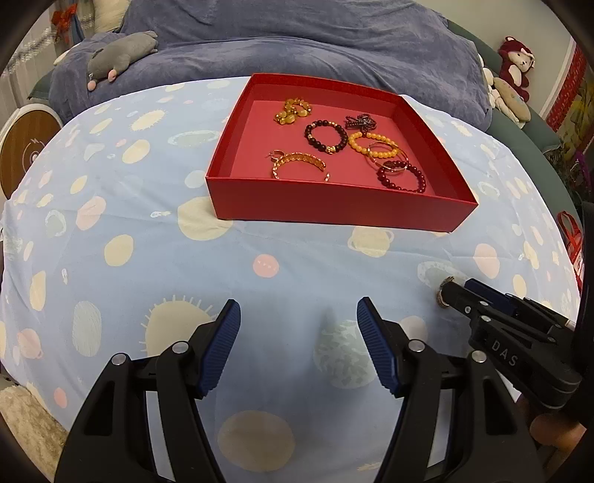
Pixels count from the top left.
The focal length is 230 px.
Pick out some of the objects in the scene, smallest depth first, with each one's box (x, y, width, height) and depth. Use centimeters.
1. red box: [206, 74, 271, 157]; 15.3 cm
2. gold bangle bracelet: [268, 150, 62, 32]; 22.4 cm
3. dark red bead bracelet: [377, 161, 49, 32]; 24.7 cm
4. black bead bracelet: [304, 120, 45, 34]; 25.0 cm
5. gold bangle bracelet: [367, 140, 43, 34]; 25.3 cm

